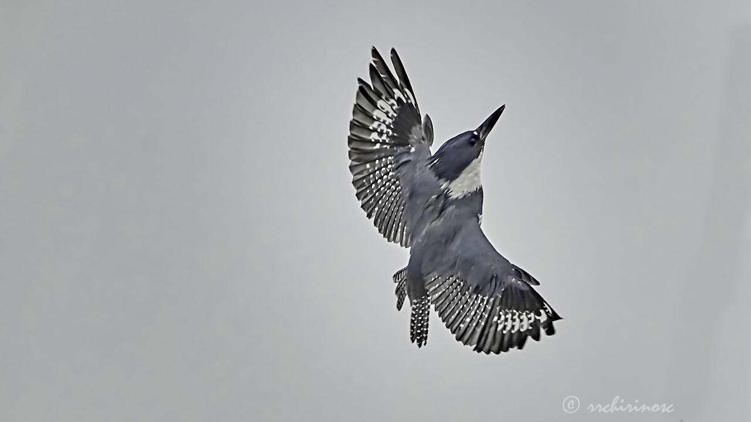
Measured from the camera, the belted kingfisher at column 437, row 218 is 95.3 cm away.
